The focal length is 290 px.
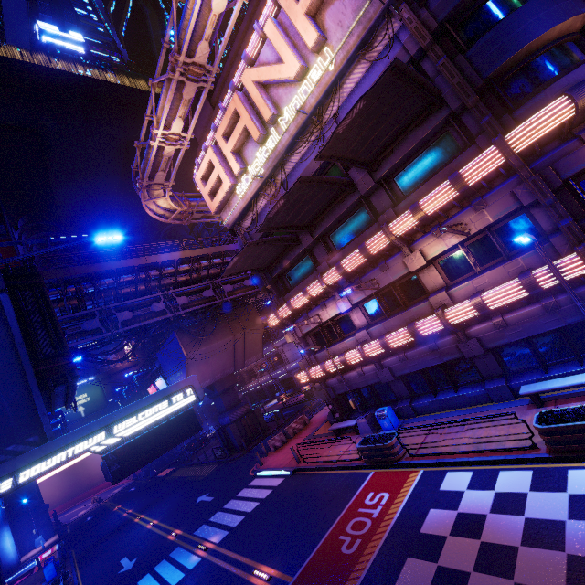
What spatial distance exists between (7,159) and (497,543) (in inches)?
3250

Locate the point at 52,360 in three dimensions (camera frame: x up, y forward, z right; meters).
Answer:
(-2.05, 8.80, -7.22)

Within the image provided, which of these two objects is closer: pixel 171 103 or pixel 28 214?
pixel 171 103

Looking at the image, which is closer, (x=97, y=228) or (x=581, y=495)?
(x=581, y=495)

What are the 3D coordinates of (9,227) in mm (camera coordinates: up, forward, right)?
(12659, 56656, -54797)

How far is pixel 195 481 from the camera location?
94.3 ft

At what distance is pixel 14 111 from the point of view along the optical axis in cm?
5372

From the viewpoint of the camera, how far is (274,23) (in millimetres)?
14578

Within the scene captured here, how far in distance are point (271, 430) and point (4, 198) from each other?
66.8m

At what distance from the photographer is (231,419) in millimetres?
31406

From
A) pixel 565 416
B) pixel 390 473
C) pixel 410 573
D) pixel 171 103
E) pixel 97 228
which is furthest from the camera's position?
pixel 97 228

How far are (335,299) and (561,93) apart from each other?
12.6 m

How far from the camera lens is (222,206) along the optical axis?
21562 mm

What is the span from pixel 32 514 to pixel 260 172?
53.4 m

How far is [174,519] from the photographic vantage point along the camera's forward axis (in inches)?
840

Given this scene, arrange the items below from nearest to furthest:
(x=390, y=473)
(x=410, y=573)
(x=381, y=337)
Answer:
(x=410, y=573), (x=390, y=473), (x=381, y=337)

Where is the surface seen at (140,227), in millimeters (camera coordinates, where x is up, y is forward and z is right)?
(16981, 76000, -39544)

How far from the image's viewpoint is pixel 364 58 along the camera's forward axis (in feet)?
43.4

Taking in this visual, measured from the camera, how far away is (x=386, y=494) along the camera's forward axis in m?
11.4

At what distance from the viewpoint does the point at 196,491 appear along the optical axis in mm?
25297

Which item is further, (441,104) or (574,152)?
(441,104)

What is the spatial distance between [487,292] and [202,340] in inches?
999

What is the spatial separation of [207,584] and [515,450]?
42.4 feet
